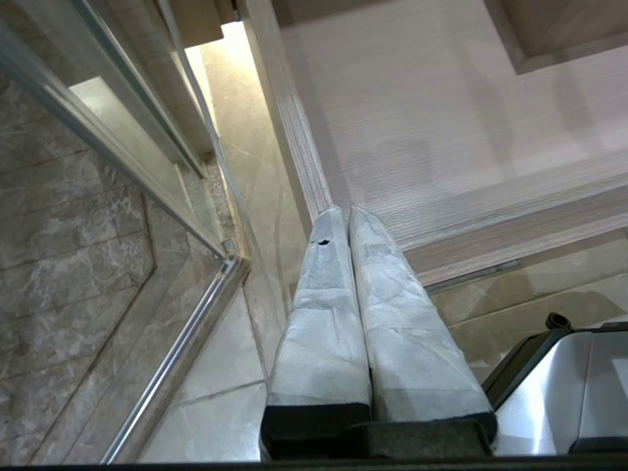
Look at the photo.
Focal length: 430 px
In this image, the depth of the spot at pixel (x=214, y=100) is roughly 67.1cm.
The depth gap between the spot at pixel (x=516, y=375) and the farther spot at pixel (x=149, y=278) is 24.6cm.
The scene depth at the spot at pixel (x=562, y=375) is 36.7cm.
Of the spot at pixel (x=564, y=341) and the spot at pixel (x=229, y=318), the lower depth value goes to the spot at pixel (x=564, y=341).
The photo places the spot at pixel (x=487, y=358) at a depth of 58.5cm.
